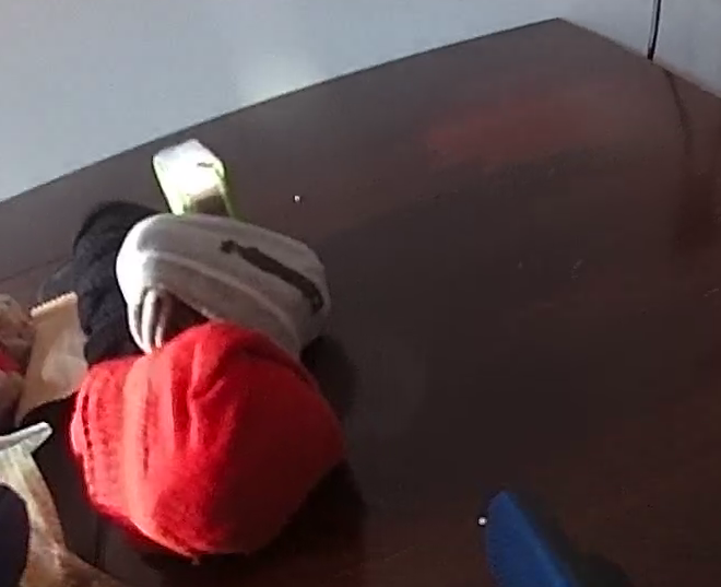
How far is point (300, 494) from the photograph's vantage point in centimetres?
18.1

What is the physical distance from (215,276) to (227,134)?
12.54 inches

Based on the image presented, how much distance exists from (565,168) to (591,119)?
63mm

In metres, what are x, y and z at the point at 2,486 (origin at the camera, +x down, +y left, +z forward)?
(0.033, 0.060, 0.099)

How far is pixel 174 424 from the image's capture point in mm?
164

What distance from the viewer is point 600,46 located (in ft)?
1.541

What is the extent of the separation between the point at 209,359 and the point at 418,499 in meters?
0.075

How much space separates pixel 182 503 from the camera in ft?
0.530

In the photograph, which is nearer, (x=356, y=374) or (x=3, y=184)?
(x=356, y=374)

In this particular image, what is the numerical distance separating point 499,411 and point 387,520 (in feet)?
0.170

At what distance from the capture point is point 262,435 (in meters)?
0.166

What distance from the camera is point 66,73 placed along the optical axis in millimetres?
510

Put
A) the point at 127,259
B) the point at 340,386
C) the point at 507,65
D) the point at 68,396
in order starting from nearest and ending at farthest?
1. the point at 127,259
2. the point at 340,386
3. the point at 68,396
4. the point at 507,65

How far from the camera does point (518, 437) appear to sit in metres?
0.200

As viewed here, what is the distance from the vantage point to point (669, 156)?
12.34 inches

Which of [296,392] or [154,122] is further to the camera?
[154,122]

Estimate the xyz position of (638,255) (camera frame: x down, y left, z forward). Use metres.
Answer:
(-0.016, -0.114, 0.257)

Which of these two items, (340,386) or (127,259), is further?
(340,386)

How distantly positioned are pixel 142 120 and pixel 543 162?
0.359m

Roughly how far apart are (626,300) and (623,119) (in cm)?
16.9

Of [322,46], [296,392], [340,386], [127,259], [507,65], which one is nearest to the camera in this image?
[296,392]

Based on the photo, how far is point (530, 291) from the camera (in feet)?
0.843

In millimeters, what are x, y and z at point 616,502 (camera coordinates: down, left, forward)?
(57, -73, 171)
